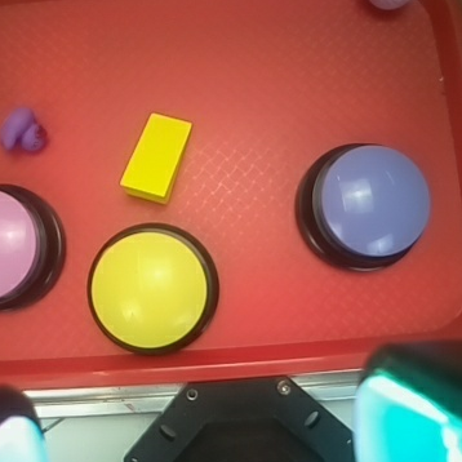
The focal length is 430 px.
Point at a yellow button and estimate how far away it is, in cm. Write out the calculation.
Pixel: (150, 288)
Opposite edges: (88, 289), (217, 289)
Span in the image = 217 - 88 = 129 px
Physical span ≈ 8.0 cm
Depth = focal length * physical span / span in the image = 430 * 8.0 / 129 = 26.7 cm
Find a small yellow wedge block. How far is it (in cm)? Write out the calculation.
Pixel: (156, 156)
Opposite edges: (142, 197), (168, 116)
Span in the image = sqrt((168 - 142)^2 + (197 - 116)^2) = 85 px
Physical span ≈ 6.1 cm
Depth = focal length * physical span / span in the image = 430 * 6.1 / 85 = 30.9 cm
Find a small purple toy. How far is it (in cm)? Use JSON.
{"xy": [22, 132], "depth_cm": 30.1}
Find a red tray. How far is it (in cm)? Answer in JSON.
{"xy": [240, 48], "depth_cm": 31.7}
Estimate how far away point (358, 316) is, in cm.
30.1
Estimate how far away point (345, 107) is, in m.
0.32
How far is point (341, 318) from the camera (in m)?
0.30
